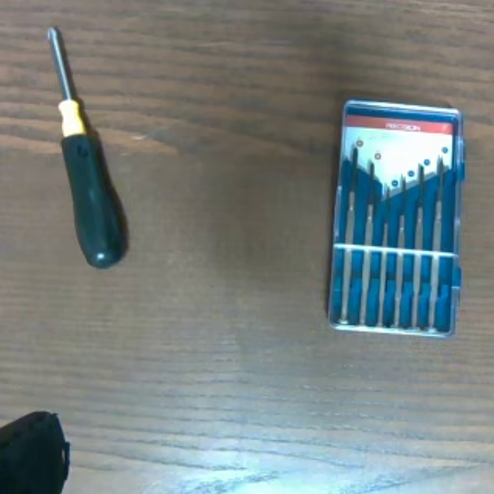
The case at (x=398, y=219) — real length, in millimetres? 135 mm end to end.
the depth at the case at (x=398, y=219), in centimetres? The case at (x=398, y=219) sits about 28.9 cm away.
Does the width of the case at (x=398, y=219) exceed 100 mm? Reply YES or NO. NO.
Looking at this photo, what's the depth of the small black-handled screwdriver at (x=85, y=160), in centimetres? Maybe 27.8 cm.
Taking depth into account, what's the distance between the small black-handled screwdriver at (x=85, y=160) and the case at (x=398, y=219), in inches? approx 7.0 in
